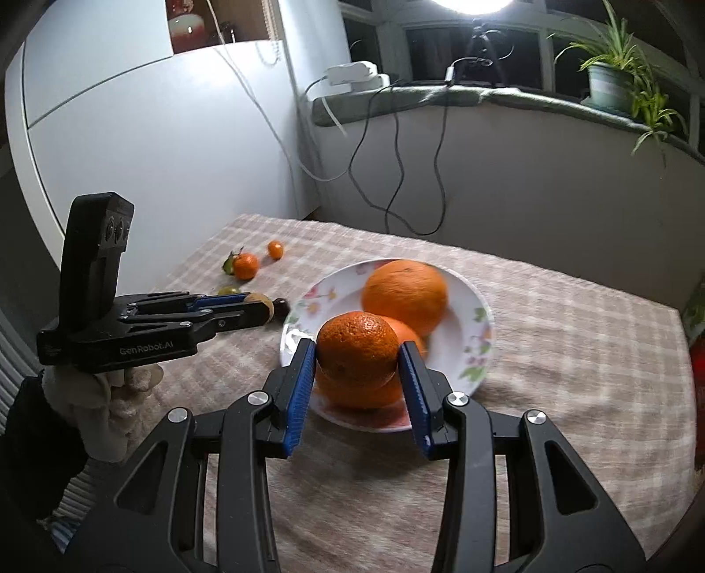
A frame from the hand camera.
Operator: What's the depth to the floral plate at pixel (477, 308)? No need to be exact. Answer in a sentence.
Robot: The distance from the camera to the floral plate at pixel (477, 308) is 0.22 m.
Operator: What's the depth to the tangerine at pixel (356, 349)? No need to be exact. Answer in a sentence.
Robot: The distance from the camera to the tangerine at pixel (356, 349) is 0.11 m.
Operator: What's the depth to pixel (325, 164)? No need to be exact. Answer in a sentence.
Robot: The distance from the camera to pixel (325, 164) is 0.70 m.
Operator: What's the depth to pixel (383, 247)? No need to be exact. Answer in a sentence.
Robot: The distance from the camera to pixel (383, 247) is 0.37 m.
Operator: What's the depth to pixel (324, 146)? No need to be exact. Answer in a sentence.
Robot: The distance from the camera to pixel (324, 146) is 0.66 m.
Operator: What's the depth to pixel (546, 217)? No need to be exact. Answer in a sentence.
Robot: The distance from the camera to pixel (546, 217) is 0.47 m.
